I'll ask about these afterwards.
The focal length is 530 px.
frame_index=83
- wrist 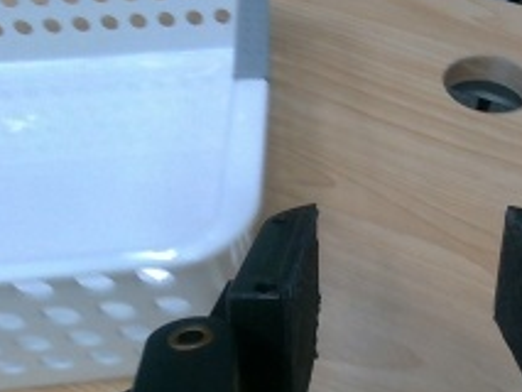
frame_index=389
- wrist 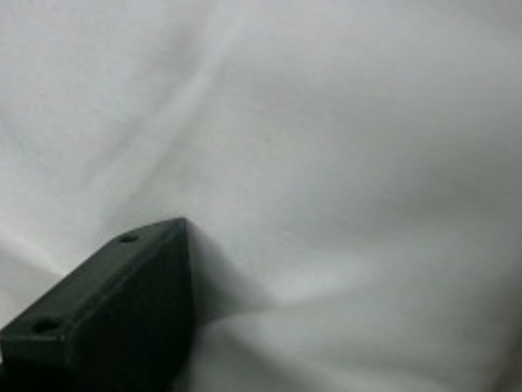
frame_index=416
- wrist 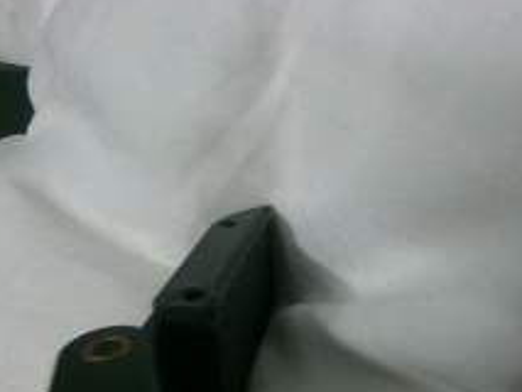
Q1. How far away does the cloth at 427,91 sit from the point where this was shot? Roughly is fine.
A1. 3 inches

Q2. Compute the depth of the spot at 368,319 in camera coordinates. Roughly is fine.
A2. 3 inches

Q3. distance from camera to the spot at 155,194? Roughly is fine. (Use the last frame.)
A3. 5 inches

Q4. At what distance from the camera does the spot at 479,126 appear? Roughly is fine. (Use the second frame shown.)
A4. 3 inches

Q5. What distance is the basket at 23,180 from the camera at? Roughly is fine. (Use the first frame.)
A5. 10 inches

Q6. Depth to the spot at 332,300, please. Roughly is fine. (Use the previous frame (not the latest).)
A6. 3 inches

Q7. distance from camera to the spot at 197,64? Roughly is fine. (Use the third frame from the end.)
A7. 12 inches

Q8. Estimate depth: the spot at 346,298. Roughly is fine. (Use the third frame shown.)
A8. 3 inches

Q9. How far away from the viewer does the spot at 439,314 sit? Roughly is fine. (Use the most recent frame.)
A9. 3 inches

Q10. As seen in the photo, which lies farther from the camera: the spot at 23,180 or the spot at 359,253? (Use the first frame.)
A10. the spot at 23,180

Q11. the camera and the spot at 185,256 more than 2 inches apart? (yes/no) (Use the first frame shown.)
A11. yes

